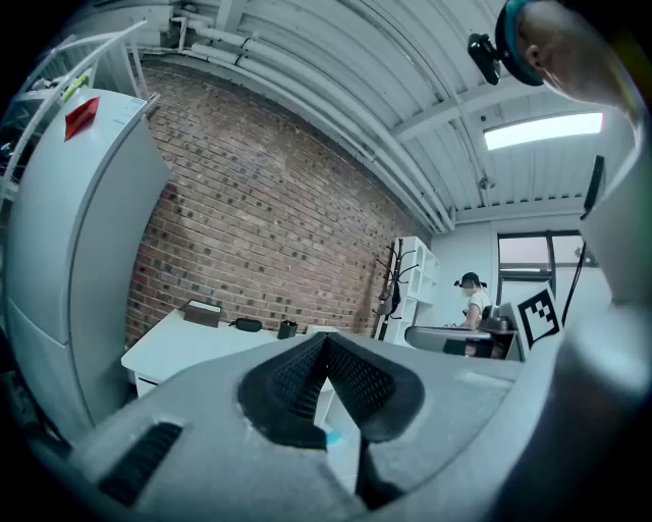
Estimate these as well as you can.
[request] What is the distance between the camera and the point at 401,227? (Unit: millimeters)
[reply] About 1996 mm.
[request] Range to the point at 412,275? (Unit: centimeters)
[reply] About 150.4 cm.
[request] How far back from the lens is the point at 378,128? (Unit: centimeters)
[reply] About 108.4 cm.
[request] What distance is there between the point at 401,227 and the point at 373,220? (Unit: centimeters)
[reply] About 63.4 cm.
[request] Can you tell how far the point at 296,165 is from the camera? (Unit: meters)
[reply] About 1.126 m.
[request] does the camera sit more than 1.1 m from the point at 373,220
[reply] Yes.
